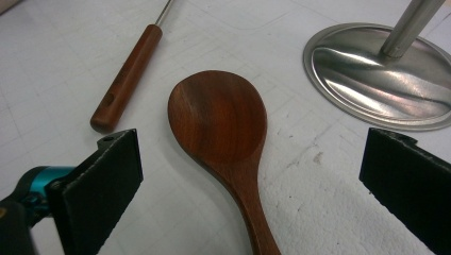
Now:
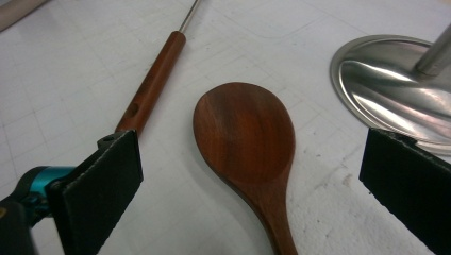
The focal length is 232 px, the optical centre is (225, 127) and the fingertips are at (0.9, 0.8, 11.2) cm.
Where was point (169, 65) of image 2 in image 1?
[145, 57]
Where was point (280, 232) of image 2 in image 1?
[251, 206]
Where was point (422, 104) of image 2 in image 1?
[387, 84]
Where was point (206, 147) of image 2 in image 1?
[181, 132]
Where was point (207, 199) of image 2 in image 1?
[183, 181]
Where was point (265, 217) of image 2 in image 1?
[237, 193]
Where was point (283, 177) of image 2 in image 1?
[255, 157]
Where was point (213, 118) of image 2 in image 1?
[188, 105]
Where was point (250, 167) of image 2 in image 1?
[223, 149]
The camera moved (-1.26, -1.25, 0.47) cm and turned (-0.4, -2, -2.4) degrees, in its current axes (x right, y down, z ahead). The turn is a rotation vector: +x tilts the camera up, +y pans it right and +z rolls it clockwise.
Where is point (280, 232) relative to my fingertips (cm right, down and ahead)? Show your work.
Same point in image 1: (251, 206)
Lens distortion: small
Without the rotation = (251, 206) rotated by (0.4, 2, 2.4) degrees = (256, 206)
Shift in y = 206 - 232 = -26 px
Pixels from centre = 206 - 127 = 79 px
Depth = (focal length * move down - pixels from centre * move ahead) / shift = (232 * (-1.25) - 79 * 0.47) / (-26) = (-290 - 37.13) / (-26) = -327.13 / (-26) = 12.6 cm
Right of the camera = (x - centre x) * depth / focal length = (280 - 225) * 12.6 / 232 = 3.0 cm
Down from the camera = (y - centre y) * depth / focal length = (232 - 127) * 12.6 / 232 = 5.7 cm
Offset = (right, down, depth) - fingertips = (3.0, 5.7, 12.6) - (0.9, 0.8, 11.2) = (2.1, 4.9, 1.4) cm
Between the fingers? no
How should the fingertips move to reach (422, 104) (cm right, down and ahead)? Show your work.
Same point in image 1: (387, 84)
Lens distortion: small
Without the rotation = (387, 84) rotated by (0.4, 2, 2.4) degrees = (401, 88)
Shift in x = 401 - 422 = -21 px
Pixels from centre = 401 - 225 = 176 px
Depth = (focal length * move right - pixels from centre * move ahead) / shift = (232 * (-1.26) - 176 * 0.47) / (-21) = (-292.32 - 82.72) / (-21) = -375.04 / (-21) = 17.9 cm
Right of the camera ≈ 15.4 cm
Down from the camera ≈ -1.8 cm
Offset = (right, down, depth) - fingertips = (15.4, -1.8, 17.9) - (0.9, 0.8, 11.2) = (14.5, -2.6, 6.7) cm
Between the fingers? no
